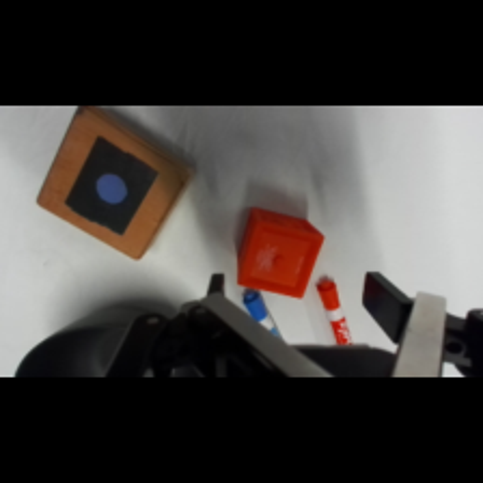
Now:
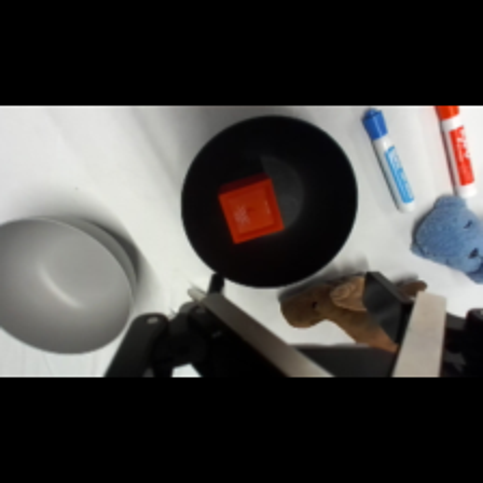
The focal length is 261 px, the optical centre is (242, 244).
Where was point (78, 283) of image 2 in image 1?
out of view
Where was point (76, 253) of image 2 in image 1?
out of view
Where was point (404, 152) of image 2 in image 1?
[291, 329]
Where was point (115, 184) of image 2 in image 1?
out of view
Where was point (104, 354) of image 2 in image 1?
out of view
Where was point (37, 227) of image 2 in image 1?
out of view
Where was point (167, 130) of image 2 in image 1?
[27, 286]
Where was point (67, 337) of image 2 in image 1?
out of view
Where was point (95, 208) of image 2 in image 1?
out of view
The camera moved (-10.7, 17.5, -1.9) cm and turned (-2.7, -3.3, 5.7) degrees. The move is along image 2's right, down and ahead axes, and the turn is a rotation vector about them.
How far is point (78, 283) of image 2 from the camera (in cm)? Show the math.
Match in image 1: out of view, so can't triangulate
Depth ≈ 35.4 cm
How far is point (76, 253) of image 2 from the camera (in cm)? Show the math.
Match in image 1: out of view, so can't triangulate
Depth ≈ 33.9 cm
